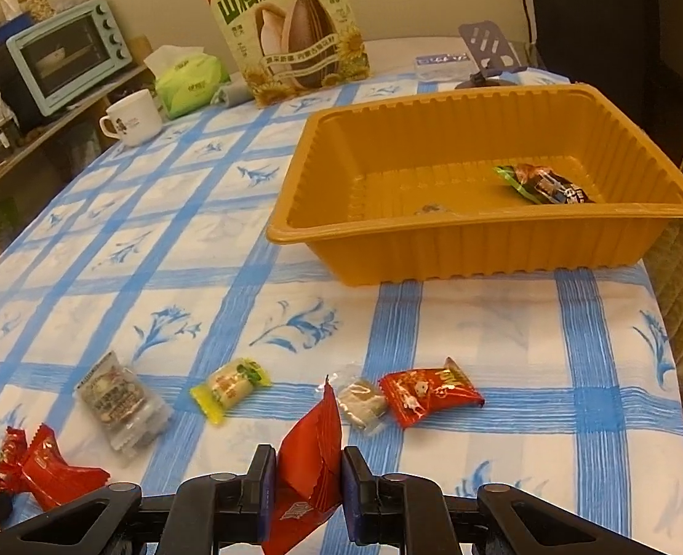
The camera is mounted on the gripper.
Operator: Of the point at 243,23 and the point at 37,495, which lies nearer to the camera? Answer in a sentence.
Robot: Comparing how far the point at 243,23 and the point at 37,495 are from the camera, the nearer is the point at 37,495.
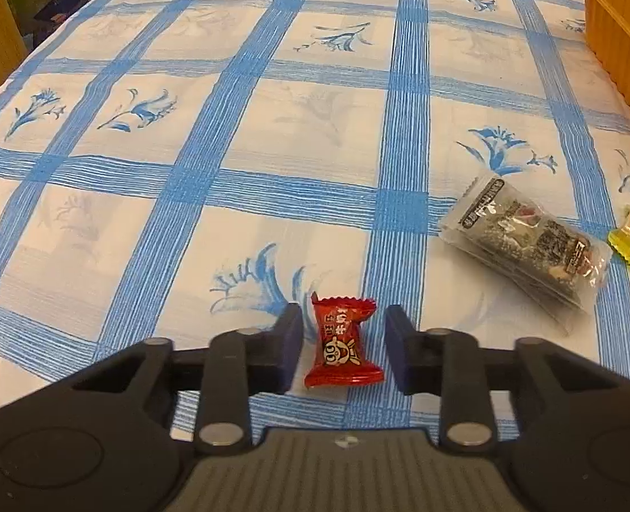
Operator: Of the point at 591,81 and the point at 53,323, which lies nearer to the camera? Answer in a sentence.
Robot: Comparing how far the point at 591,81 and the point at 53,323 are from the camera, the nearer is the point at 53,323.
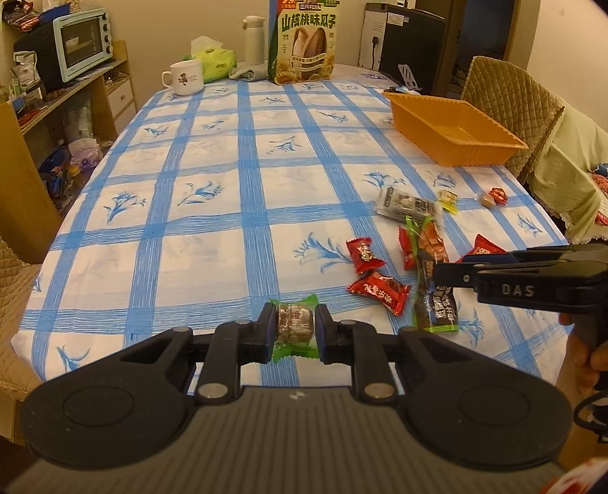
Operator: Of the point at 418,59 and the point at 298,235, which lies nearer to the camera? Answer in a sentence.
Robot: Comparing how far the point at 418,59 and the point at 298,235 are from the camera, the nearer is the point at 298,235.
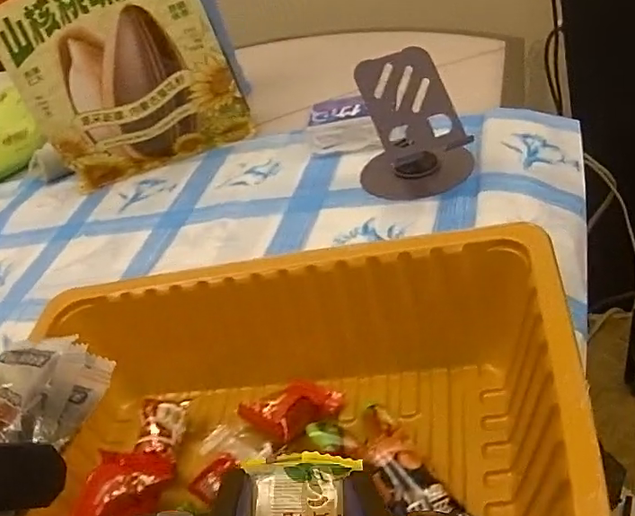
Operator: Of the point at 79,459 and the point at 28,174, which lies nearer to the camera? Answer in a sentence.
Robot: Comparing how far the point at 79,459 and the point at 28,174 are from the camera, the nearer is the point at 79,459.
